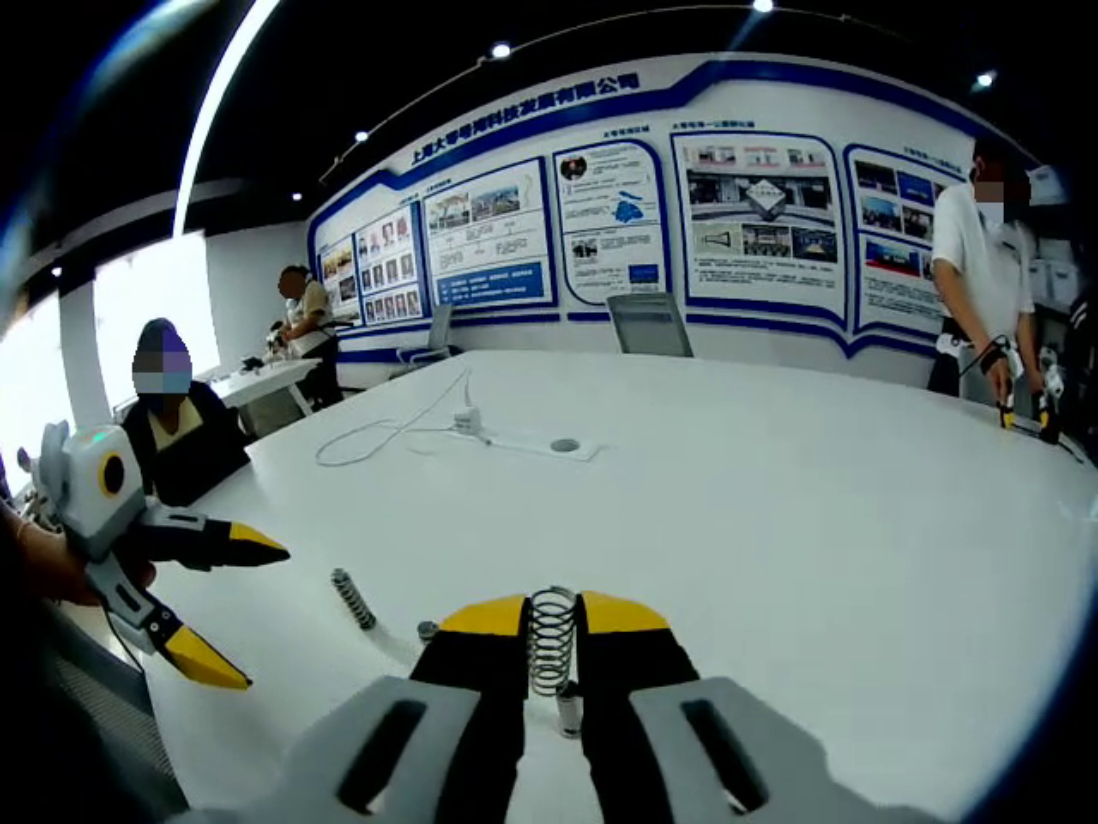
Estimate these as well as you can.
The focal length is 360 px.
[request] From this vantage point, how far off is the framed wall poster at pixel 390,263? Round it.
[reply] 293 centimeters.
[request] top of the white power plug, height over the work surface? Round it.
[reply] 4 centimeters.
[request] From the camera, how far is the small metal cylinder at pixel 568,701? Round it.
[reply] 13 centimeters.
